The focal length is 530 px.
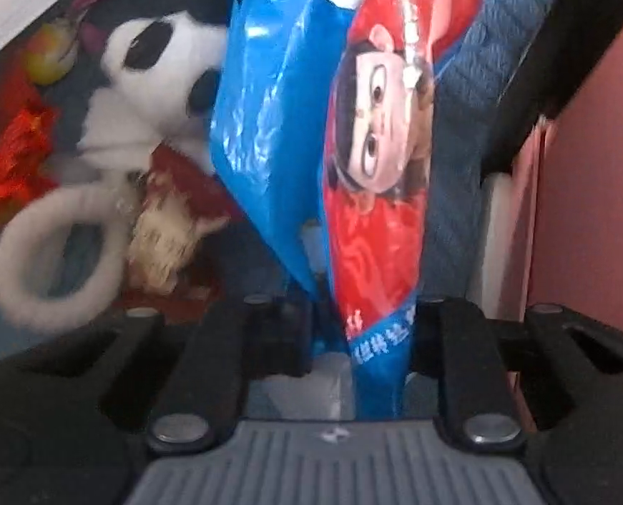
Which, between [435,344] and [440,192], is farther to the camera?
[440,192]

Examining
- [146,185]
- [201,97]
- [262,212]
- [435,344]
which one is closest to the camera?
[435,344]

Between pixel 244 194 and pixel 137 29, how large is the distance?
0.108 m

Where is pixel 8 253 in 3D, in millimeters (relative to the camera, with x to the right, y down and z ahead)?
(-120, 6, 187)

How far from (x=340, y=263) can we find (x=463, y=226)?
0.165m

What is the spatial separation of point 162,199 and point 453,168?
13.9 cm

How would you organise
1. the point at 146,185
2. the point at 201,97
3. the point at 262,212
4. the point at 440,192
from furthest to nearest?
1. the point at 440,192
2. the point at 146,185
3. the point at 201,97
4. the point at 262,212

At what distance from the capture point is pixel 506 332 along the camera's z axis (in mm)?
91

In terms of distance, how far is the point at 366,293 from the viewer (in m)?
0.091

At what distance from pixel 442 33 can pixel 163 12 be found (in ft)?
0.487

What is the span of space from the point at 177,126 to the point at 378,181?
134 millimetres

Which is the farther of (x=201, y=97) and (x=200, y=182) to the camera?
(x=200, y=182)

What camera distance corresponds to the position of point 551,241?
7.33 inches

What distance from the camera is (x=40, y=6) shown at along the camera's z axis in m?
0.193

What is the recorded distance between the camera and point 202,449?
0.190ft

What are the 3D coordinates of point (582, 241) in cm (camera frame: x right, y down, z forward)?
(8.9, -0.1, 16.0)

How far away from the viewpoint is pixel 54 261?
0.205m

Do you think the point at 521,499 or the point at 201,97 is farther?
the point at 201,97

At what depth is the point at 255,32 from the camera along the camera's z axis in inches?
4.55

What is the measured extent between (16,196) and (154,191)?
0.060 meters

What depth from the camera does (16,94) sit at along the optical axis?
21.0 cm

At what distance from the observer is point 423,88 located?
0.256 ft

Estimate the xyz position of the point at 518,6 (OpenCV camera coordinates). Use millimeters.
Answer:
(81, -94, 180)
